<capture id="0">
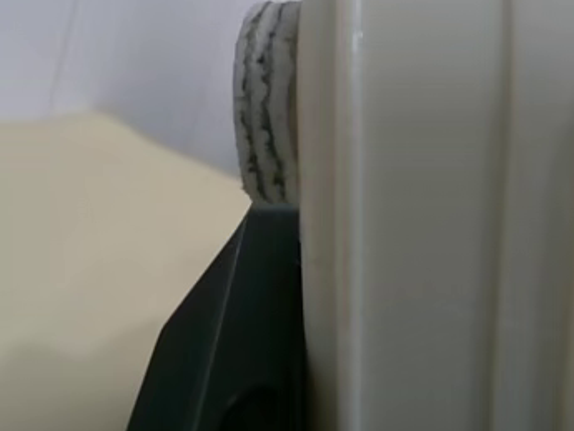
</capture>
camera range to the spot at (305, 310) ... 64 mm
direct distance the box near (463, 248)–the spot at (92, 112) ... 860 mm
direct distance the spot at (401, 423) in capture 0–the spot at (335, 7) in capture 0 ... 39 mm
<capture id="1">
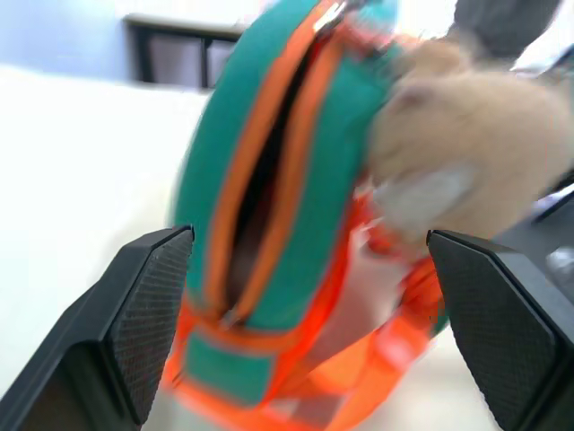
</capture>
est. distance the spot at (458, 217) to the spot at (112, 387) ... 116 mm
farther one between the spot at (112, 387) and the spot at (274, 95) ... the spot at (274, 95)
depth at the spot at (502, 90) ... 118 mm
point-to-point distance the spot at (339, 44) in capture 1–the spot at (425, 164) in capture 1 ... 51 mm
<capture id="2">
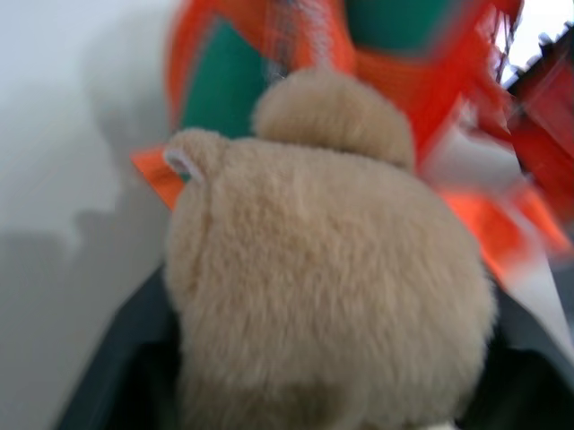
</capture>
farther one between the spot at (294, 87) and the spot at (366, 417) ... the spot at (294, 87)
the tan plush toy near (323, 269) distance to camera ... 56 mm
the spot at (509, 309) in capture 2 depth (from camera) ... 68 mm
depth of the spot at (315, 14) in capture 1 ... 123 mm
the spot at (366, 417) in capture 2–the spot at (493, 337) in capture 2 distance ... 27 mm
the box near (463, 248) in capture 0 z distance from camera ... 59 mm
